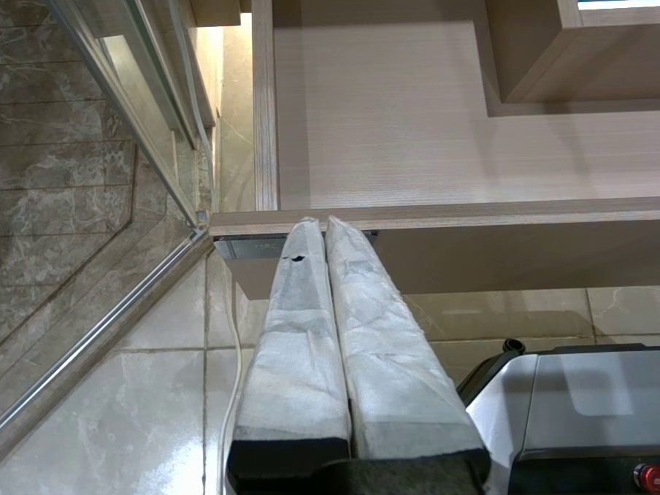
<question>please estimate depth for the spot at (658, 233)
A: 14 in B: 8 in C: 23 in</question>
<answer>A: 14 in</answer>
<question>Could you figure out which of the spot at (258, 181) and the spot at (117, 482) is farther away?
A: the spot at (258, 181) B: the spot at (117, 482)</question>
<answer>B: the spot at (117, 482)</answer>
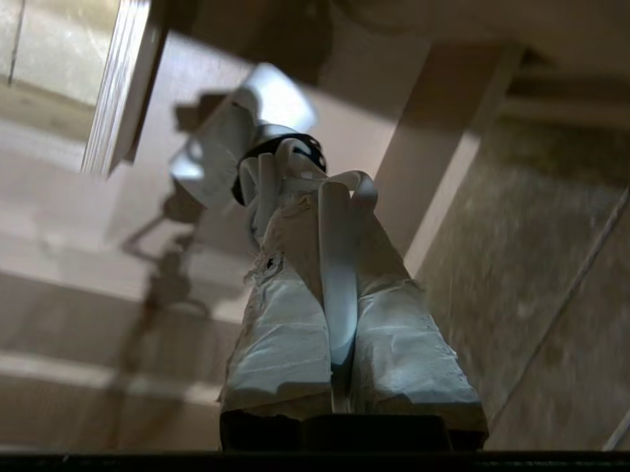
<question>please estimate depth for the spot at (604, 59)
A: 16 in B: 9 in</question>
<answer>B: 9 in</answer>
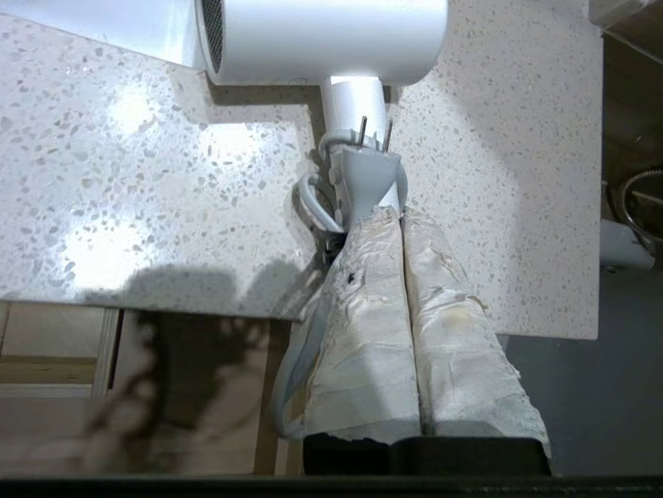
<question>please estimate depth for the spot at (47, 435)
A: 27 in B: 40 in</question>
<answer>A: 27 in</answer>
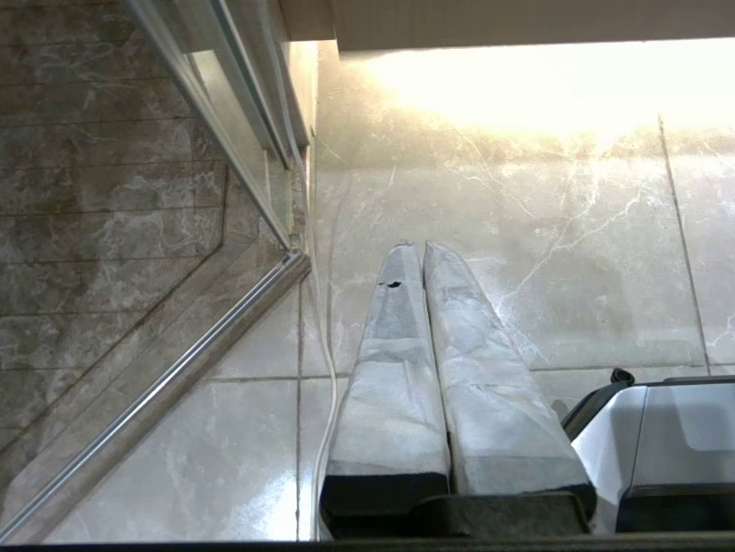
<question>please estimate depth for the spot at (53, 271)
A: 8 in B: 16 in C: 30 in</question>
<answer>C: 30 in</answer>
